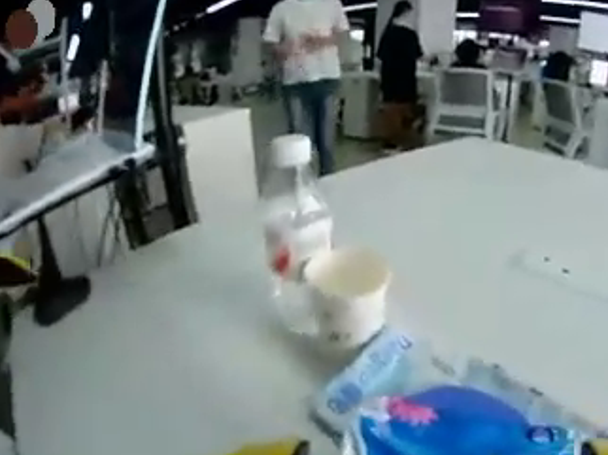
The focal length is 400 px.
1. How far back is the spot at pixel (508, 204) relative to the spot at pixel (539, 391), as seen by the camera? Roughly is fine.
Around 357 millimetres
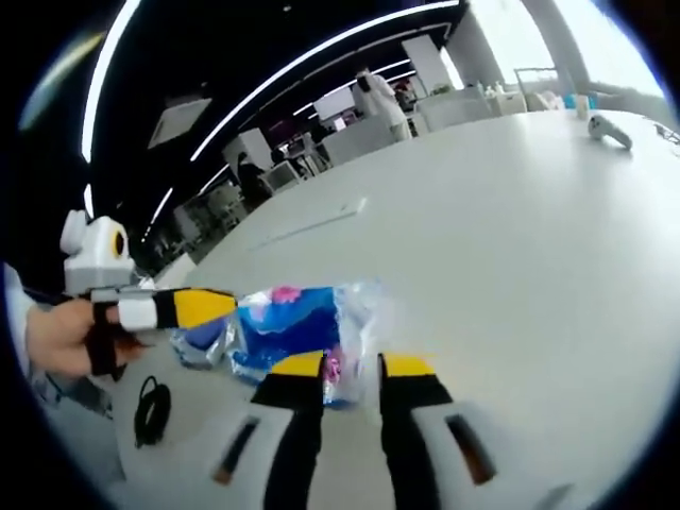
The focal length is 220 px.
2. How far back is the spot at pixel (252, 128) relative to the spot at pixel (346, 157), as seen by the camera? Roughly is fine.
Around 3255 millimetres
